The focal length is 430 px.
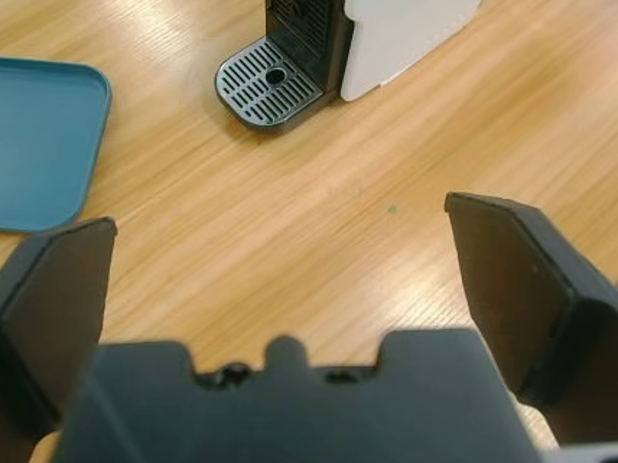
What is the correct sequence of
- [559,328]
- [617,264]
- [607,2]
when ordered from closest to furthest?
1. [559,328]
2. [617,264]
3. [607,2]

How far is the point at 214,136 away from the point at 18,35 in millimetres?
230

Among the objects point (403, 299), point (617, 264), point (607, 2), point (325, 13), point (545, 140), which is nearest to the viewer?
point (325, 13)

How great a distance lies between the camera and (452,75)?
0.439 meters

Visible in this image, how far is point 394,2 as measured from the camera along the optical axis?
1.079ft

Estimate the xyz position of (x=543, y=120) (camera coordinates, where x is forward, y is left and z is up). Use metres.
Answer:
(0.427, -0.222, 0.105)

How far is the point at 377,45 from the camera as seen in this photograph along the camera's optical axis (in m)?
0.362

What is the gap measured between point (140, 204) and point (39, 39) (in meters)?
0.212

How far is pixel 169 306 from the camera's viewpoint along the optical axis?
335 millimetres

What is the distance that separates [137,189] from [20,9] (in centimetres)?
24.6

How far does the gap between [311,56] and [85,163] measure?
218 millimetres

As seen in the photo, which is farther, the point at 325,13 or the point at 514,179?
the point at 514,179

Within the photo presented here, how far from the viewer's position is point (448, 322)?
34.9 cm

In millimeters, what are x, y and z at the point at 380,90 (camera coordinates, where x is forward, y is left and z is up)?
(427, -69, 137)

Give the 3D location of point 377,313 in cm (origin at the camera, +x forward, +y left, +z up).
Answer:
(34.6, -5.5, -6.6)

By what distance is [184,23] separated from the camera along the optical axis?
0.438 meters

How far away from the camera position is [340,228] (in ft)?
1.218

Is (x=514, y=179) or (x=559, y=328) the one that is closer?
(x=559, y=328)

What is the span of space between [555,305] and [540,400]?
23 millimetres

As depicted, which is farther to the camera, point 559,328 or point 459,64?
point 459,64

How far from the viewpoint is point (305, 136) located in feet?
1.320

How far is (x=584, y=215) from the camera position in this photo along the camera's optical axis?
39.2 cm

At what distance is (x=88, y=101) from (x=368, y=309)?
1.041ft
